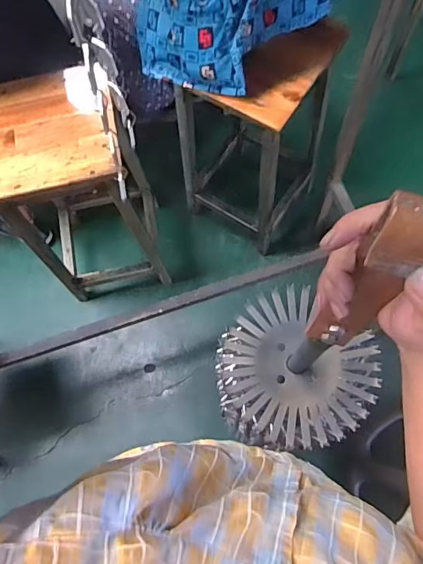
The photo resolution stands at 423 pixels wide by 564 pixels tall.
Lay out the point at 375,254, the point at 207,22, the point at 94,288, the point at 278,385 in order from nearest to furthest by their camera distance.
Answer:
the point at 375,254 < the point at 278,385 < the point at 207,22 < the point at 94,288

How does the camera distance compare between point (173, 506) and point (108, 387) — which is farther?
point (108, 387)

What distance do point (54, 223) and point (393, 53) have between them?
1.32 meters

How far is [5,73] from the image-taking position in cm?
95.2

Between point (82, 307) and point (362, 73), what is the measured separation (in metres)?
1.08

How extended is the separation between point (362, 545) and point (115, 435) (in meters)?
1.16

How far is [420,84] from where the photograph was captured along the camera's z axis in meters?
1.61

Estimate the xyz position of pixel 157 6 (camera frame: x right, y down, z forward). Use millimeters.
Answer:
(-105, -532, 885)

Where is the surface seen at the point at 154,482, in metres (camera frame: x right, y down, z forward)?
(-0.032, 0.112, 0.240)

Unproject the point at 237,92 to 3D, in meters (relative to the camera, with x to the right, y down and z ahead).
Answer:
(0.052, -0.375, 0.897)

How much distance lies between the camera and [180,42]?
865 millimetres

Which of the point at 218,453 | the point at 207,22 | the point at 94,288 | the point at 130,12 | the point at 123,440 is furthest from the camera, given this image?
the point at 94,288

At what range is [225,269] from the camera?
4.798 ft

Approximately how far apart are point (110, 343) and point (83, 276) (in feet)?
0.75

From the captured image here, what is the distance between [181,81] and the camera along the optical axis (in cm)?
94.1

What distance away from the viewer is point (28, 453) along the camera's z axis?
4.310 feet

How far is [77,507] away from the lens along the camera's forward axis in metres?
0.20

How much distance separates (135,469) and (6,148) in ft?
2.84

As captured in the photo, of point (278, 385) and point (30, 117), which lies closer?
point (278, 385)

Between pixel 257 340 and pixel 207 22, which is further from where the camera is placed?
pixel 207 22

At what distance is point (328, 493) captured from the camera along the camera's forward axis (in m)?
0.32

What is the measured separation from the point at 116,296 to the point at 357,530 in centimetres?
125.8

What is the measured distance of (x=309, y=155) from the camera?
1.38 meters
